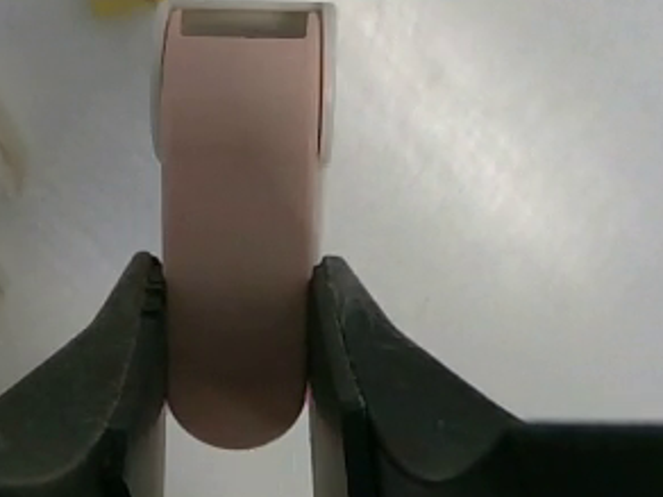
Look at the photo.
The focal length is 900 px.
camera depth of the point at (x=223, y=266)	13 cm
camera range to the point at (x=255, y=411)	14 cm
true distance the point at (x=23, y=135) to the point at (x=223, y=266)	15 cm
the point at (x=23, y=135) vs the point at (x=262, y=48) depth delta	13 cm
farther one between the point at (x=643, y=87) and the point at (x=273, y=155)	the point at (x=643, y=87)
